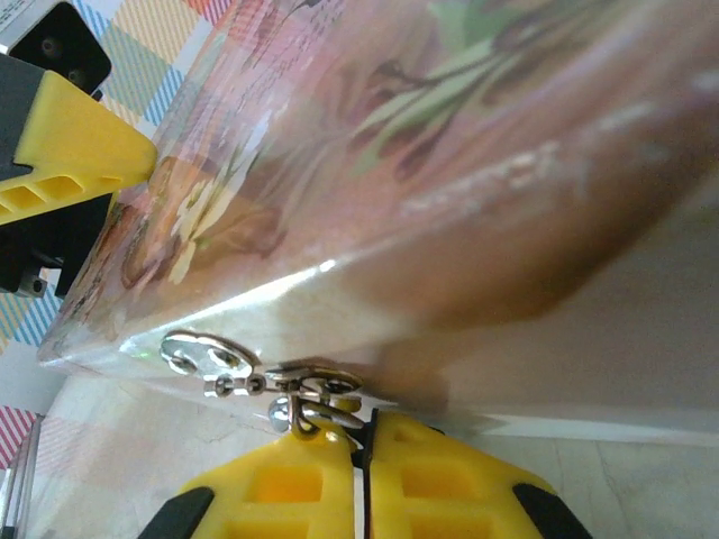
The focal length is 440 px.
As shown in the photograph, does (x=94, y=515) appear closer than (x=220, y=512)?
No

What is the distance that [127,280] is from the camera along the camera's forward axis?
4.09 inches

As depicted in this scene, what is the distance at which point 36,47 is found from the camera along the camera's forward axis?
19.6 centimetres

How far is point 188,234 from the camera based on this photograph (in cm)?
8.3

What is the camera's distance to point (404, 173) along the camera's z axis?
4.0 cm

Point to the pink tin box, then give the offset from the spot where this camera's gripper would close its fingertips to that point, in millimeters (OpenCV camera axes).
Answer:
(448, 146), offset (6, -46, -56)

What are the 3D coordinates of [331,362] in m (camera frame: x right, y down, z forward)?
(-0.003, 0.014, 0.069)

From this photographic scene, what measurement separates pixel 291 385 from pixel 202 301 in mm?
25

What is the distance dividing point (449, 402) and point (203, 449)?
0.176 meters

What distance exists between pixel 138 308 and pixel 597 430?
0.299ft

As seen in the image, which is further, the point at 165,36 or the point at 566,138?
the point at 165,36

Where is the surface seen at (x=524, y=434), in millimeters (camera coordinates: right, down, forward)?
(39, 37, 100)

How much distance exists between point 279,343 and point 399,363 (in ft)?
0.059

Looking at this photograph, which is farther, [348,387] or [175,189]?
[175,189]

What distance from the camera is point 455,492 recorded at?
0.234 feet

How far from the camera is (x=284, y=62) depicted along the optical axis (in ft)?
0.283

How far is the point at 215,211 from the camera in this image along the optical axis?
3.02 inches

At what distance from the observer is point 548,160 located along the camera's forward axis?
0.101ft
